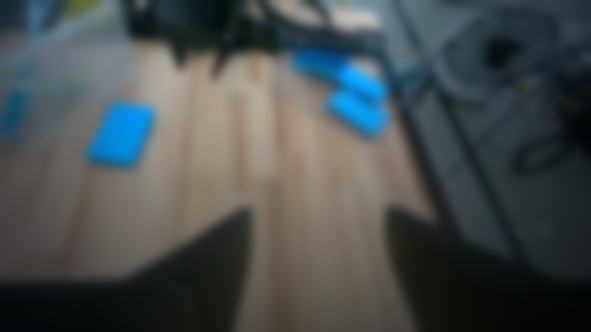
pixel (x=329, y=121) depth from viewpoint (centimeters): 54.5
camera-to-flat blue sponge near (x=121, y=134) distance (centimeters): 44.2
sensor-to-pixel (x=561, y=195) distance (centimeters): 169.0
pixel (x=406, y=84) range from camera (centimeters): 58.8
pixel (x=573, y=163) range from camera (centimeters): 184.1
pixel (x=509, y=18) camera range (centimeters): 161.1
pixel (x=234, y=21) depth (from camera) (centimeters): 31.3
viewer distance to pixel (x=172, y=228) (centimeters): 39.7
